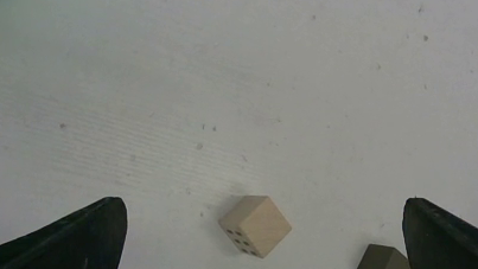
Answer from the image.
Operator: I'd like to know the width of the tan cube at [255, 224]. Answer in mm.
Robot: 38 millimetres, roughly.
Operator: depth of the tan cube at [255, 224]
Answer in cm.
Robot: I'd estimate 29.6 centimetres.
